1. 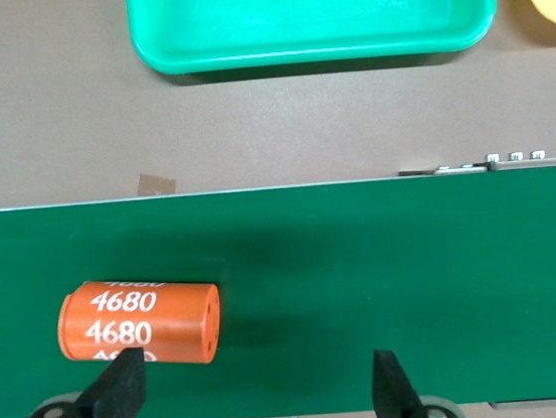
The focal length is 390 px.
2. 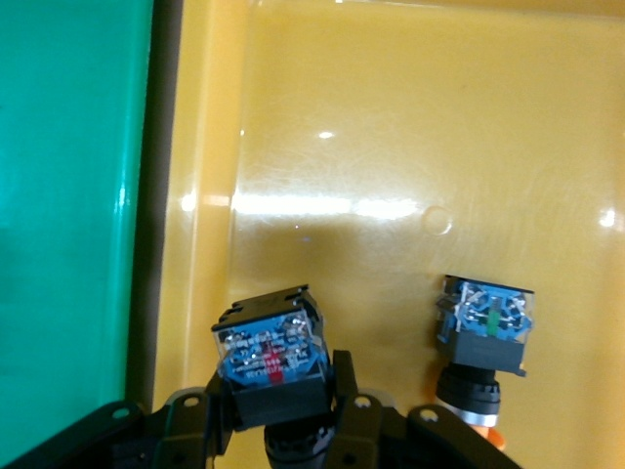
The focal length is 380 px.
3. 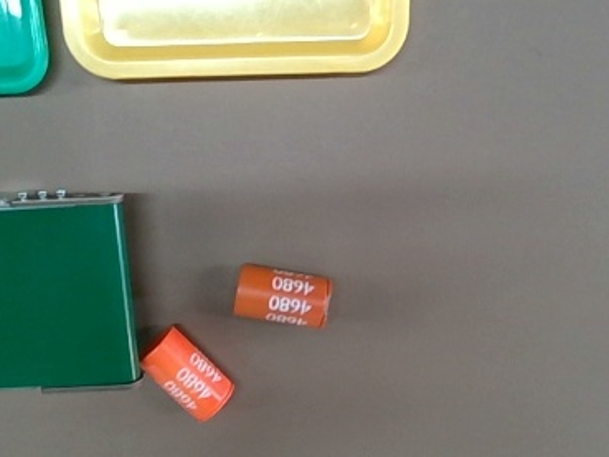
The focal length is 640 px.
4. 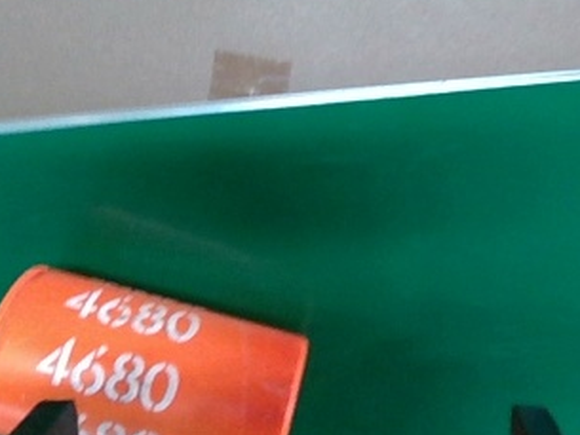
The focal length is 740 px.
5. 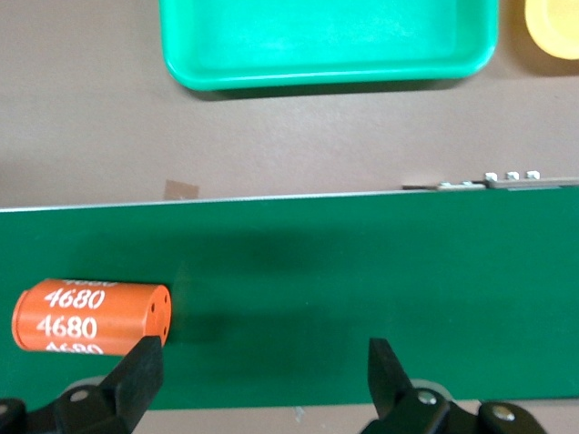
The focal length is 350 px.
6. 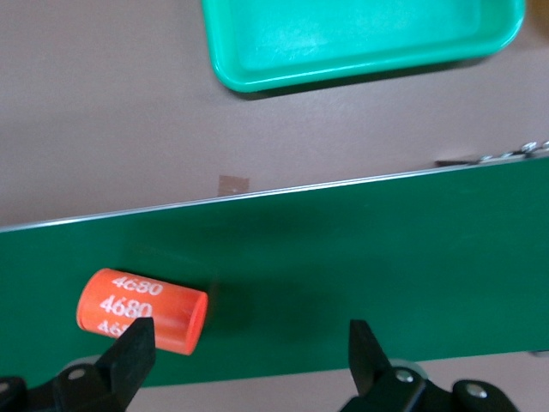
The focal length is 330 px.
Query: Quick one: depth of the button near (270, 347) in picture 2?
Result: roughly 12.7 centimetres
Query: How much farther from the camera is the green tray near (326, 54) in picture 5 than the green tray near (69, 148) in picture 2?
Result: 8.8 centimetres
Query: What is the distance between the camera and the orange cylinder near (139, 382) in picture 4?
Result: roughly 19.9 centimetres
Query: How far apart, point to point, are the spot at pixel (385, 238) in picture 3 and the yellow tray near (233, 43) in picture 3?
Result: roughly 21.0 centimetres
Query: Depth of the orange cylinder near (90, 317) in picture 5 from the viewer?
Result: roughly 20.1 centimetres
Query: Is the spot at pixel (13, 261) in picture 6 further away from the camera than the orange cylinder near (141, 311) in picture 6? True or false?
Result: true
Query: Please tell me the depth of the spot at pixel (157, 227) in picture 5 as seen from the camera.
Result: roughly 23.5 centimetres
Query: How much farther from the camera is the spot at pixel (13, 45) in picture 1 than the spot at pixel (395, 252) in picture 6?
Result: 5.3 centimetres
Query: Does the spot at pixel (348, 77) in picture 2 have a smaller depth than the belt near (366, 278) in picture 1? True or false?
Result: true
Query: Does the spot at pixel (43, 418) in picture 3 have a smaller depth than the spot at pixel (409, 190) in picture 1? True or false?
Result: false
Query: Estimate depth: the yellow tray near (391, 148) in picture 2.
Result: roughly 20.0 centimetres
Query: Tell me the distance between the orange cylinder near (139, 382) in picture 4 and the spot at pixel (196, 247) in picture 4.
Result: roughly 4.2 centimetres
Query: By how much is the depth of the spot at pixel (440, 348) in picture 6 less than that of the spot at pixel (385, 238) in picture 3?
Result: 31.6 centimetres
